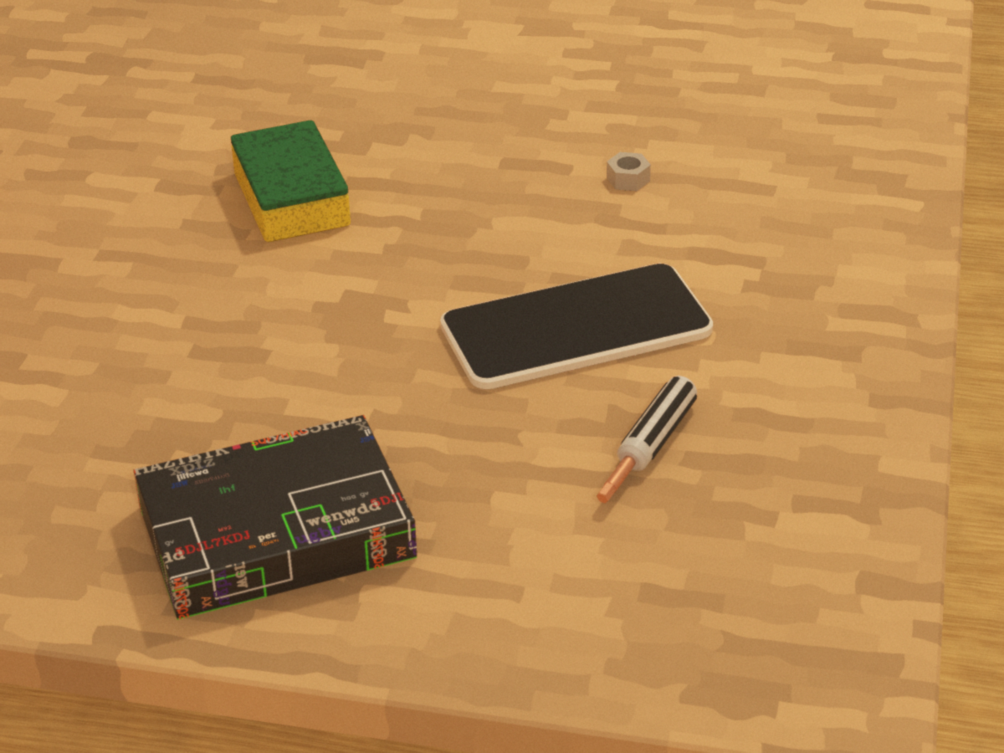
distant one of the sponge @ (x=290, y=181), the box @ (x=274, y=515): the sponge
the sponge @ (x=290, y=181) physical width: 0.07 m
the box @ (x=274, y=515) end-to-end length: 0.13 m
